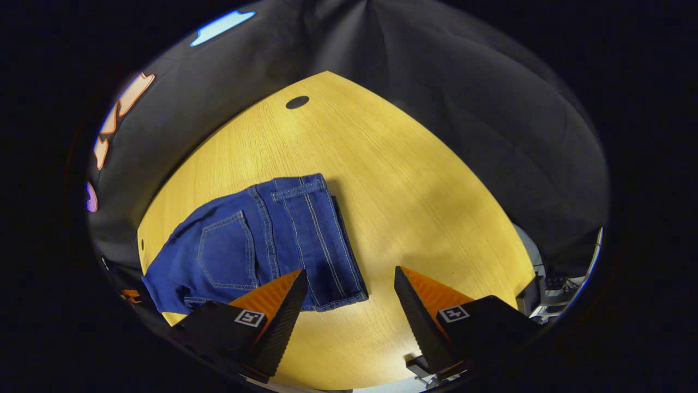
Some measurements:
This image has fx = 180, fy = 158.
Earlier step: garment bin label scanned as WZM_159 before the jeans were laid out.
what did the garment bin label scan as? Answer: The bin label scanned as WZM_159.
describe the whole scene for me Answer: A folded pair of dark blue jeans lies on a light wood-look tabletop, with dark fabric draped around the table. Two gripper fingers with orange inner faces and black-and-white markers reach in from the bottom. The view is a round fisheye image with black corners.
How far from the camera would you say the jeans at (x=262, y=245) is in cm? Answer in a sentence. Answer: That's 18.9 centimeters.
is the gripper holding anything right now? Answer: Nothing between the fingers, it's open
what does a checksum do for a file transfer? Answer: It lets you check that the file arrived without being corrupted or changed.
What's the depth to point (x=441, y=255) in cm? Answer in a sentence. Answer: It's roughly 17.9 centimeters from the lens.
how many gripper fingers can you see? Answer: Two gripper fingers are visible.
